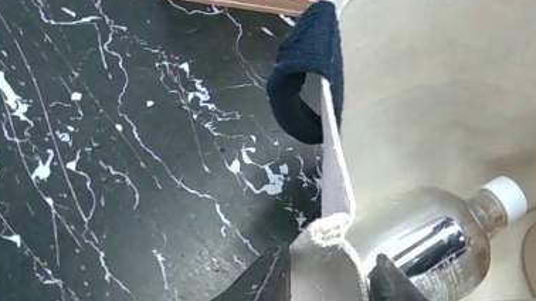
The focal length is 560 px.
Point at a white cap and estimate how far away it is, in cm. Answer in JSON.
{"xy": [504, 189], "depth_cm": 35.4}
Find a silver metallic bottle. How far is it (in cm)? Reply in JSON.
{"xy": [434, 232], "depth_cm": 33.0}
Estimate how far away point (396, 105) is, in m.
0.312
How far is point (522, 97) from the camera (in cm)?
32.1
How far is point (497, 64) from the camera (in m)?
0.300
